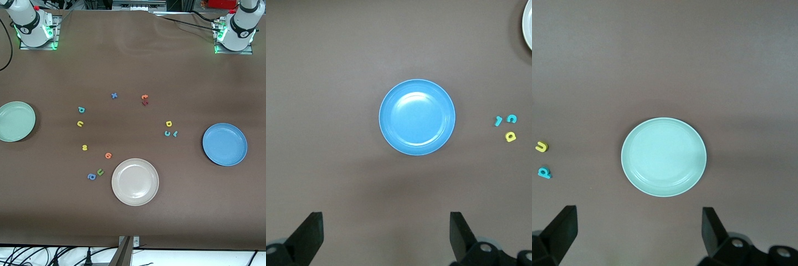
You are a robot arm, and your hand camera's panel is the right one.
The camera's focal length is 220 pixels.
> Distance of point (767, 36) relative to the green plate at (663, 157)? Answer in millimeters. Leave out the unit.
341
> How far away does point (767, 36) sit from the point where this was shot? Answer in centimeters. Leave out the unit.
45.1
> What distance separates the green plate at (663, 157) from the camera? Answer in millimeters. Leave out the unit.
517
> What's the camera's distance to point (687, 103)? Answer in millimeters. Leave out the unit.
487
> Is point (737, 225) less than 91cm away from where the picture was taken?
yep
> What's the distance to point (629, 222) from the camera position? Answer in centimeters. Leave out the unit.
57.2
